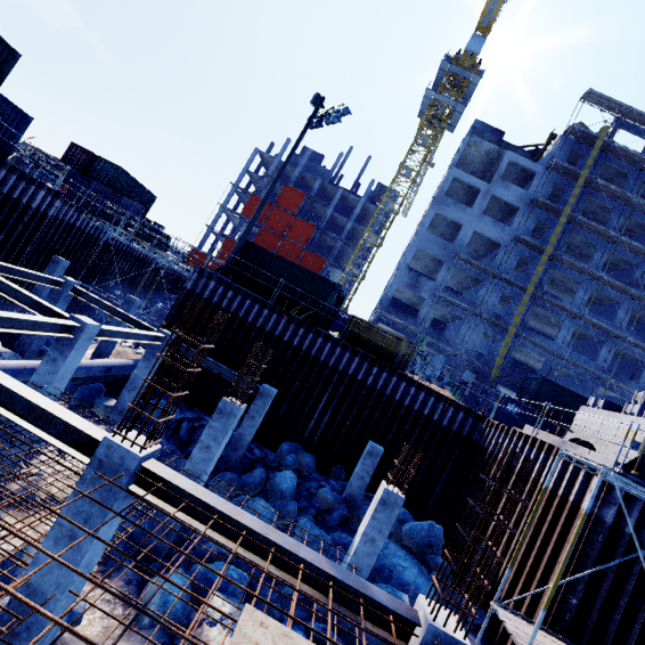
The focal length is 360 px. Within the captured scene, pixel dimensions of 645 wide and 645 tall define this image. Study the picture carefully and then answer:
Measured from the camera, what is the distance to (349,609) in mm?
5096

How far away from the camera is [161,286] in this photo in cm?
3942

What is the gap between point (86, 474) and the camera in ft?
17.1

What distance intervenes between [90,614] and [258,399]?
7.95 metres

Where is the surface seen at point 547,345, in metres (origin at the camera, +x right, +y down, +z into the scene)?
(19.37, 1.99, 30.60)

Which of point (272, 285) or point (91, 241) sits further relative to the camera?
point (91, 241)

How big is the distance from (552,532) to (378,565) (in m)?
5.03

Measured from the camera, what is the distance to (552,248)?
101 ft

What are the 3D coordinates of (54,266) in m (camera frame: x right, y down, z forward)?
(-15.35, -3.26, 21.51)

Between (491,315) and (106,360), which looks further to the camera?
(491,315)

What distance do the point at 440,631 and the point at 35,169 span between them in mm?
39048

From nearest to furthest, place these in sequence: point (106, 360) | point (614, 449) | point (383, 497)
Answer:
1. point (383, 497)
2. point (614, 449)
3. point (106, 360)

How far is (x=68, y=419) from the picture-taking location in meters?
5.50

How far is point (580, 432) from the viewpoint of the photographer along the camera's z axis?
15.3 metres

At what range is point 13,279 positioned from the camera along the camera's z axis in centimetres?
2355

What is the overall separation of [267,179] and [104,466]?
61.5m

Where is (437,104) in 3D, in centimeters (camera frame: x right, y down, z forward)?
(1533, -2915, 4731)

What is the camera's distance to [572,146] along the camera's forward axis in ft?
111

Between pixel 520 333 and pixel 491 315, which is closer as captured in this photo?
pixel 520 333

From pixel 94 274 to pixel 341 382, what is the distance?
2358cm

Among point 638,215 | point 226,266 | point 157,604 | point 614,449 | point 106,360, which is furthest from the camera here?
point 638,215

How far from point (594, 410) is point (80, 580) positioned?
701 inches

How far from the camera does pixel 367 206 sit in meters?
60.4
